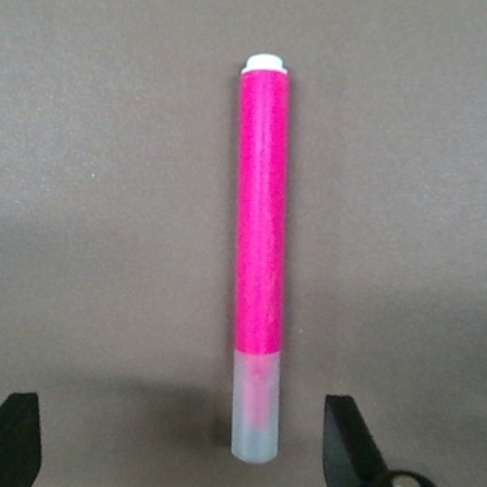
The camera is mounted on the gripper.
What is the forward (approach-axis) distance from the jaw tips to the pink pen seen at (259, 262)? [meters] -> 0.03 meters in the pointing direction.
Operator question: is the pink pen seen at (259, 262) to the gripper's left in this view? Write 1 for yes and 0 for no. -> 0
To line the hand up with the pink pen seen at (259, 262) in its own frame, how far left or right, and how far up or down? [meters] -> The gripper should go 0.02 meters to the right and 0.05 meters up.
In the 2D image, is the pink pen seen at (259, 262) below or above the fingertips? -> The pink pen seen at (259, 262) appears above the fingertips in the 2D image.
